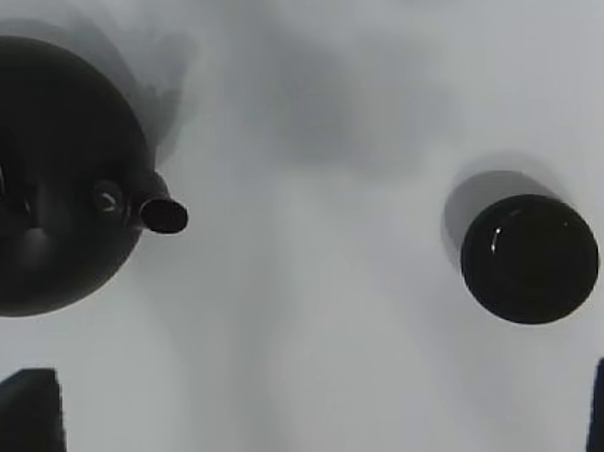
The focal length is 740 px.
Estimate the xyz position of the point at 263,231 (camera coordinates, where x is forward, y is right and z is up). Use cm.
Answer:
(35.3, -1.8, -0.3)

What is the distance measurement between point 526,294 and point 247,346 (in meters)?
0.14

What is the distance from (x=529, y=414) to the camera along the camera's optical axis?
0.32 metres

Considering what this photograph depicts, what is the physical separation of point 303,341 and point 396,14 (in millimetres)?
156

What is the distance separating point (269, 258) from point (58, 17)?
0.526 ft

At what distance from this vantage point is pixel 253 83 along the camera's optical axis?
1.129 feet

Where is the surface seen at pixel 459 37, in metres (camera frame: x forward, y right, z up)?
(0.315, 0.067, 0.080)

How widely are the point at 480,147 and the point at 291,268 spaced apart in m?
0.10

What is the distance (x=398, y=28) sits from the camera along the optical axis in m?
0.32

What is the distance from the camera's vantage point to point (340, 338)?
0.35m

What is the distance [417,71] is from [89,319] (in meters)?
0.21

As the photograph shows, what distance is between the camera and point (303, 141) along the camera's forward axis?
34.0 centimetres

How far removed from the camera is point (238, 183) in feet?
1.16

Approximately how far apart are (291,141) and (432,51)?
0.245ft

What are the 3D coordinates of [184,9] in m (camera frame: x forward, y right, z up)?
(0.349, -0.055, 0.102)

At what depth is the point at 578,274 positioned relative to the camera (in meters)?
0.29

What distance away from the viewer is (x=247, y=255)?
357mm

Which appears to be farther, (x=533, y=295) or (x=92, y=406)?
(x=92, y=406)

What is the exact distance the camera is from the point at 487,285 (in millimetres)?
300
